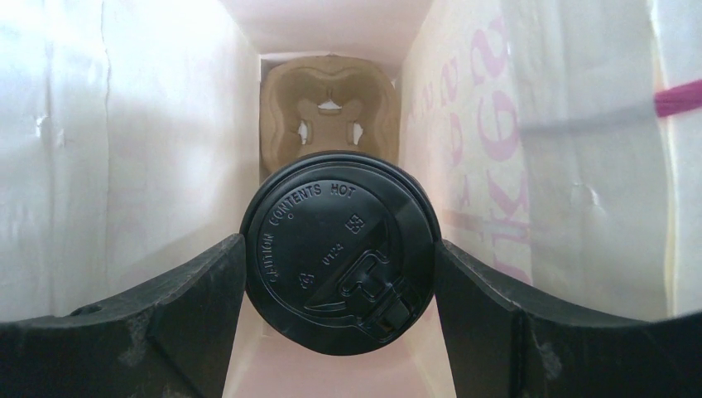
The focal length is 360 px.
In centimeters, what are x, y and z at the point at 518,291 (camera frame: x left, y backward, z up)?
(-4.4, -9.1, -2.2)

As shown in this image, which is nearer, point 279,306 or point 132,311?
point 132,311

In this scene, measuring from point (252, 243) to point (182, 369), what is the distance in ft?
0.197

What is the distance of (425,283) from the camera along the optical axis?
14.2 cm

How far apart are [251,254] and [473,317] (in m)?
0.086

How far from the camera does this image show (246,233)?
0.471 ft

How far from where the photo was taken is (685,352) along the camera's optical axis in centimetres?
4.3

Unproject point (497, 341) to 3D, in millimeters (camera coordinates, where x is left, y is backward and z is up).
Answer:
(-36, -86, -33)

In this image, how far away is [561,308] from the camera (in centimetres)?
7.8

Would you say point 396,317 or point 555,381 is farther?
point 396,317

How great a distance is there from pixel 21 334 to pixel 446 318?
0.115 metres

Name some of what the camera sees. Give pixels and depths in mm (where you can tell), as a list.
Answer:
- brown cup carrier (330, 109)
- lidded cup (339, 274): 144 mm

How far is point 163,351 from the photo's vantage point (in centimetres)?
7.9

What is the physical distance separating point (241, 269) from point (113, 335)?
74mm

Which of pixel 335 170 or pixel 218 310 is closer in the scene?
pixel 218 310

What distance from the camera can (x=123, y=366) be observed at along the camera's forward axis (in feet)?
0.213

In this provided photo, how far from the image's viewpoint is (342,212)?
0.142 m

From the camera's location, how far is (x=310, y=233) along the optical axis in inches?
5.61
